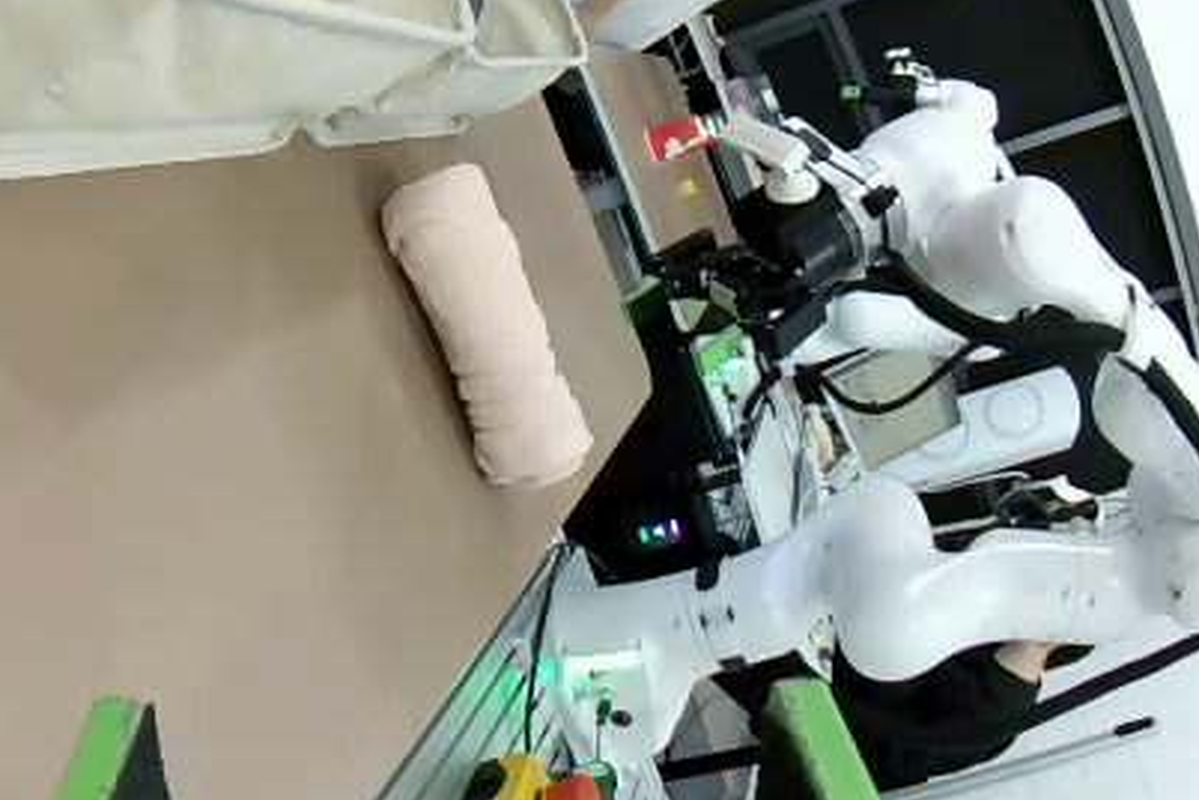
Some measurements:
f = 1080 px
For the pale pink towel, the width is 0.065 m.
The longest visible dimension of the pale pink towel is 0.207 m.
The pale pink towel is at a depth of 0.663 m.
